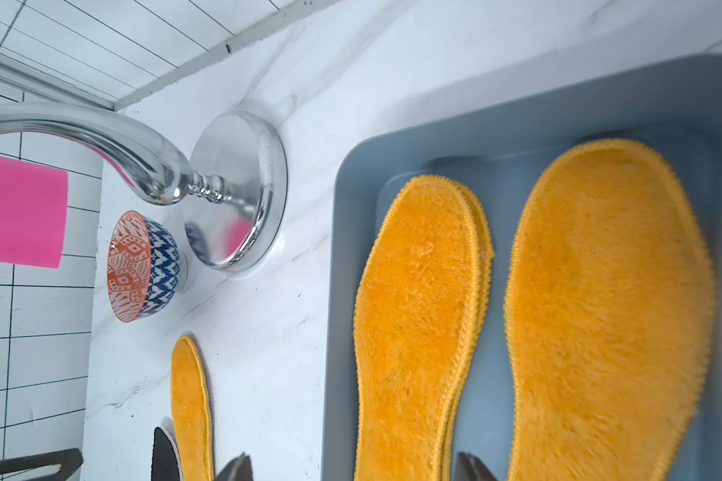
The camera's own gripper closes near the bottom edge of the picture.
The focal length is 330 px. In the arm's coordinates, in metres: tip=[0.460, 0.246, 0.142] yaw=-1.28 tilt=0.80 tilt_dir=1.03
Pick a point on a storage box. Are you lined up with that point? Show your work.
Storage box: at (339, 249)
Where the gripper would land if it went straight down: (474, 397)
Offset right in the image ≈ -0.075 m
Offset up in the image ≈ 0.086 m
Image right, in the arm's axes = (cos(yaw), sin(yaw)) = (cos(-1.28), sin(-1.28)) = (0.287, -0.958)
Image up, in the arm's axes = (-sin(yaw), cos(yaw)) = (0.958, 0.287)
Move = offset right · image right + offset up · image up = -0.075 · (0.287, -0.958) + 0.086 · (0.958, 0.287) = (0.061, 0.097) m
Goal = tip + move = (0.460, 0.246) + (0.061, 0.097) = (0.521, 0.343) m
Length of the move = √(0.061² + 0.097²) = 0.115 m
Lined up (within 0.02 m)? 0.115 ≥ 0.02, so no
